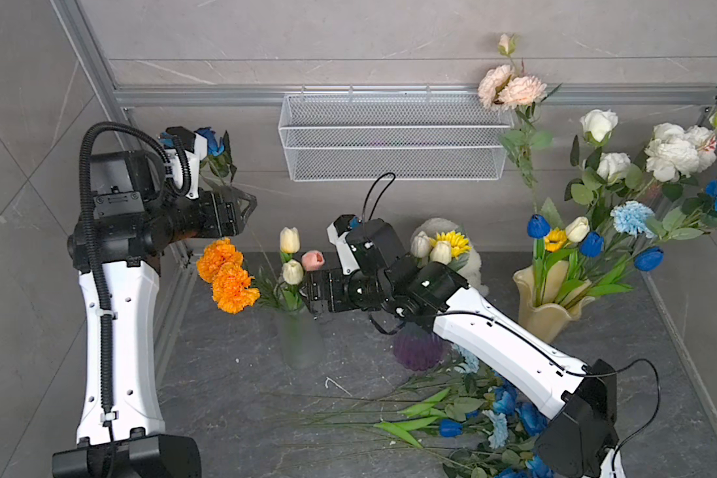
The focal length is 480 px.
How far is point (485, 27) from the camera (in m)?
0.849
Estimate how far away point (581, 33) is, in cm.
86.0
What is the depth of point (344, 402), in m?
0.964
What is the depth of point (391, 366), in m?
1.017
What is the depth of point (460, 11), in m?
0.832
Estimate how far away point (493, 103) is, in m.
0.864
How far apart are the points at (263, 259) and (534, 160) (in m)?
0.518
